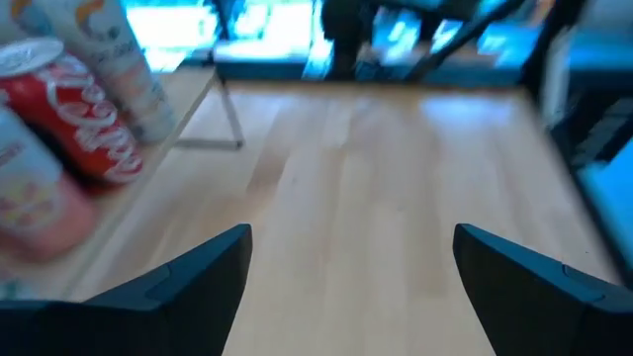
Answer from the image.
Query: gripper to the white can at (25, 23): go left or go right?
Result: left
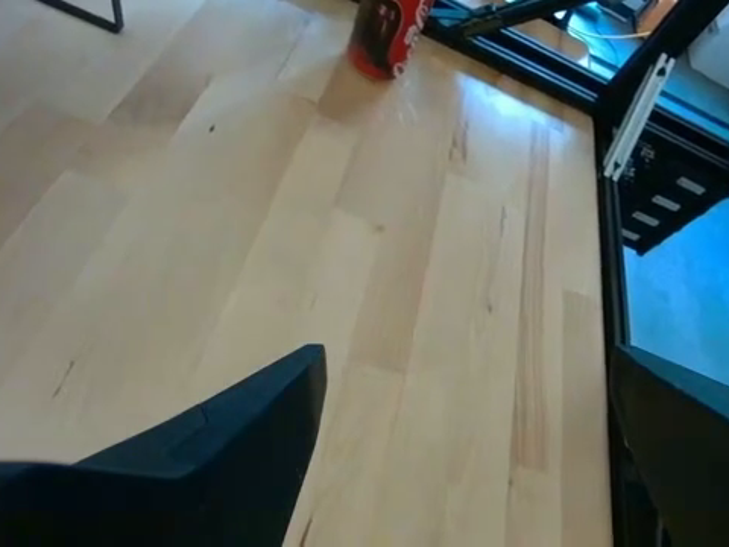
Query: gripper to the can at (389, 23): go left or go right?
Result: left
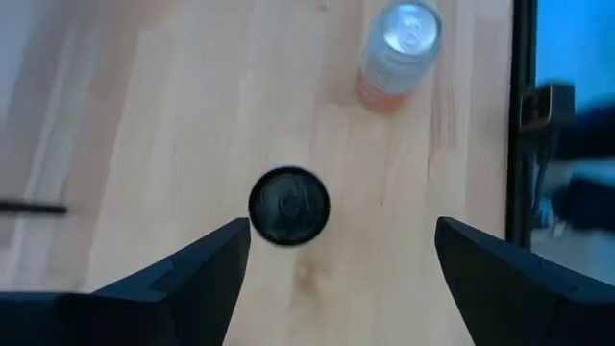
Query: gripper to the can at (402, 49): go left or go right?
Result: right
